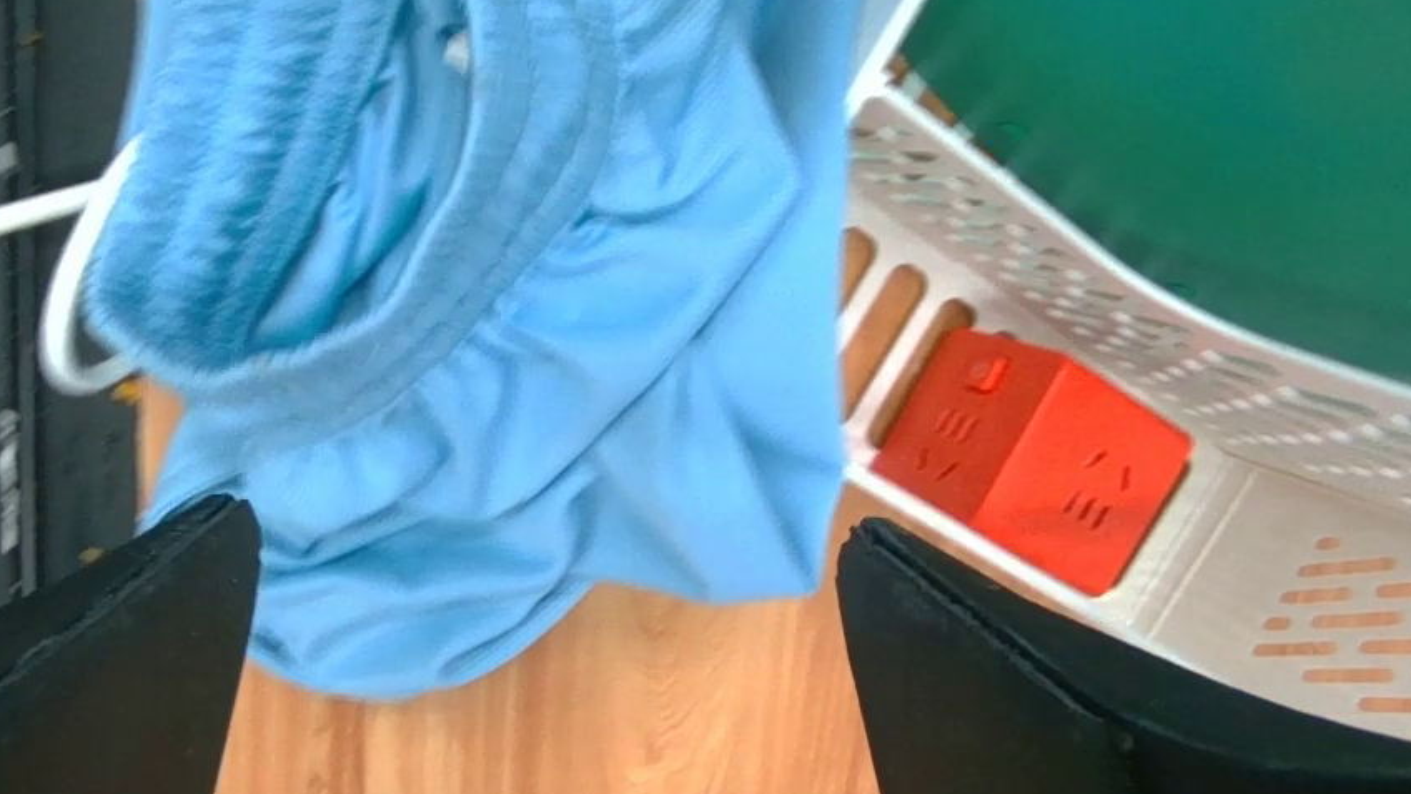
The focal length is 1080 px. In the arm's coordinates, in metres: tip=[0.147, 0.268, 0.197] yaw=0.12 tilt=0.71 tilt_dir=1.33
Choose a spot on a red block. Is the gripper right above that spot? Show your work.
Red block: at (1030, 456)
Going straight down, the gripper lands at: (434, 408)
Offset right in the picture ≈ 0.178 m
Offset up in the picture ≈ -0.034 m
Picture right, in the arm's axes = (cos(yaw), sin(yaw)) = (cos(0.12), sin(0.12)) = (0.993, 0.120)
Picture up, in the arm's axes = (-sin(yaw), cos(yaw)) = (-0.120, 0.993)
Move = offset right * picture right + offset up * picture up = 0.178 * (0.993, 0.120) + (-0.034) * (-0.120, 0.993) = (0.181, -0.012) m
New position = tip + move = (0.147, 0.268) + (0.181, -0.012) = (0.328, 0.256) m
Length of the move = sqrt(0.181^2 + (-0.012)^2) = 0.181 m
Lined up (within 0.02 m)? 0.181 >= 0.02, so no
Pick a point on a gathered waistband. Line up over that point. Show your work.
Gathered waistband: at (255, 145)
Going straight down, the gripper lands at: (434, 408)
Offset right in the picture ≈ -0.033 m
Offset up in the picture ≈ 0.056 m
Picture right, in the arm's axes = (cos(yaw), sin(yaw)) = (cos(0.12), sin(0.12)) = (0.993, 0.120)
Picture up, in the arm's axes = (-sin(yaw), cos(yaw)) = (-0.120, 0.993)
Move = offset right * picture right + offset up * picture up = -0.033 * (0.993, 0.120) + 0.056 * (-0.120, 0.993) = (-0.039, 0.052) m
New position = tip + move = (0.147, 0.268) + (-0.039, 0.052) = (0.108, 0.320) m
Length of the move = sqrt((-0.039)^2 + 0.052^2) = 0.065 m
Lined up already (within 0.02 m)? 0.065 >= 0.02, so no
